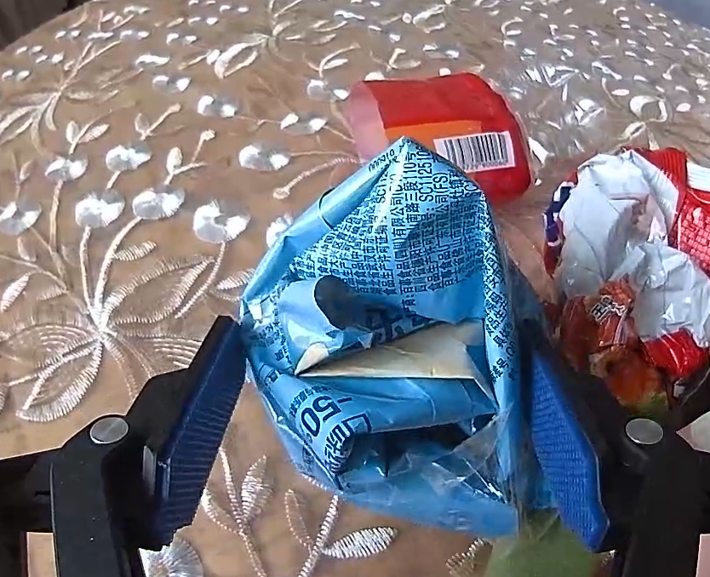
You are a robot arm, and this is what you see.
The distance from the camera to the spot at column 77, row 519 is 0.060 meters.
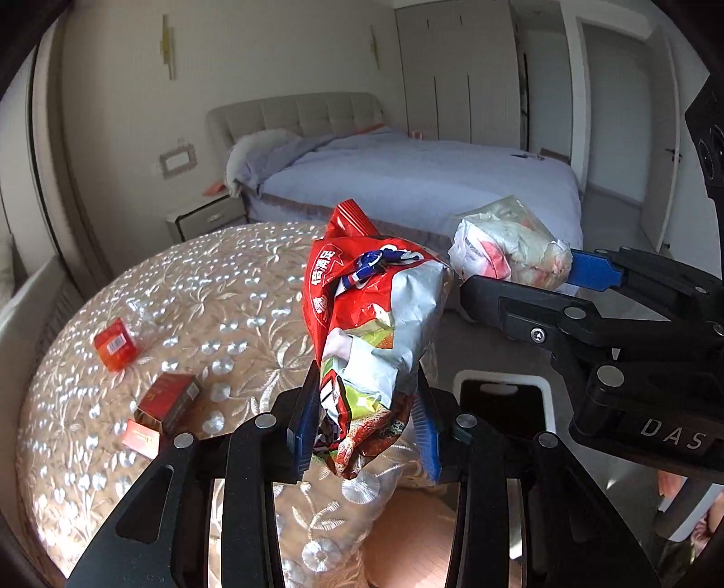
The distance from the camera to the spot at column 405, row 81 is 2.742 meters.
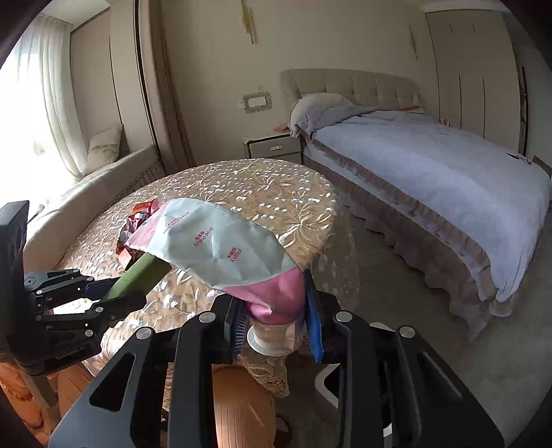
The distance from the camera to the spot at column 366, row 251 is 1.010 meters.
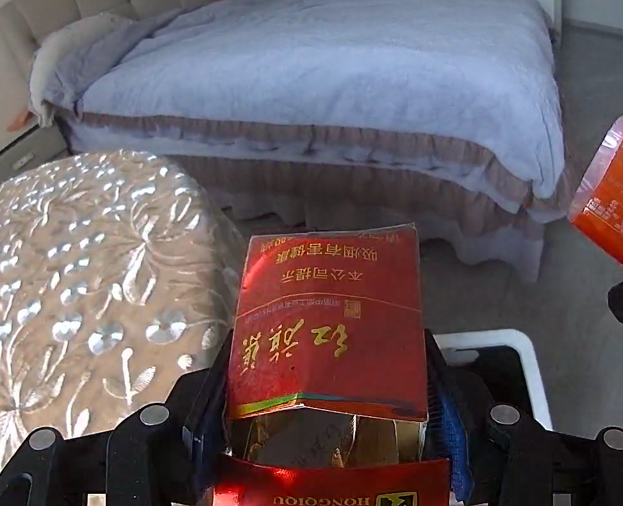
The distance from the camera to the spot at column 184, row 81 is 0.982 meters.
